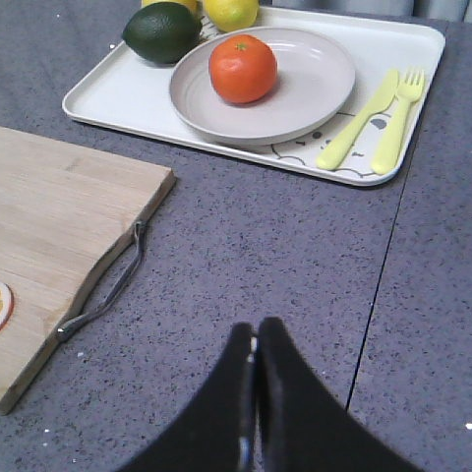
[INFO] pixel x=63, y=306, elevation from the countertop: 0.6 inches
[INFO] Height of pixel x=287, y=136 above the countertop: 0.8 inches
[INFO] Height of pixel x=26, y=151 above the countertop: 0.6 inches
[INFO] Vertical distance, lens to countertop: 12.6 inches
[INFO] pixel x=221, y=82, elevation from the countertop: 1.6 inches
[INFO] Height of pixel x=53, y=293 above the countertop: 0.6 inches
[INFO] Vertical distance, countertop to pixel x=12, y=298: 0.6 inches
